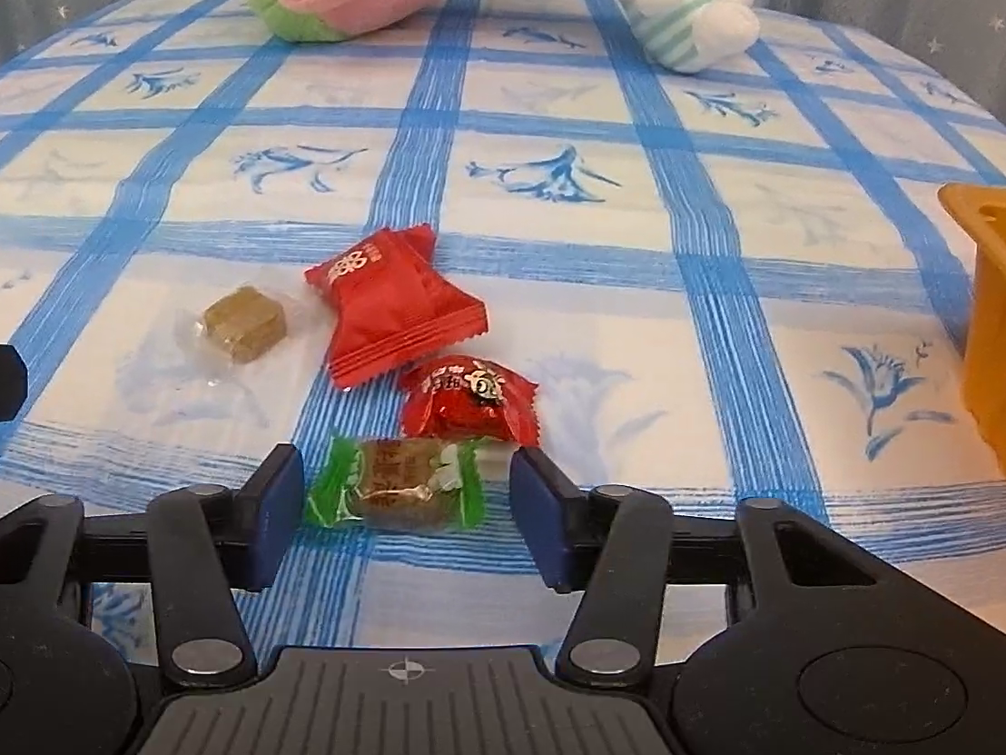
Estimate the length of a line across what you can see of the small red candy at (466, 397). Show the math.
True size ≈ 3.5 cm
Endpoints: (405, 393), (535, 403)
Size in pixels = √((535 - 405)² + (403 - 393)²) = 130 px
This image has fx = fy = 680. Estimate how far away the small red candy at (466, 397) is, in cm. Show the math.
Depth = focal length × true size / size in pixels = 680 × 3.5 / 130 = 18.3 cm
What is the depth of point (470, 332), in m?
0.190
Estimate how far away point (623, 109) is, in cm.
33.6
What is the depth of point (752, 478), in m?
0.161
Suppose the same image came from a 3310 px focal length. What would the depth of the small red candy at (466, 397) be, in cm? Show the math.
Depth = focal length × true size / size in pixels = 3310 × 3.5 / 130 = 89.1 cm
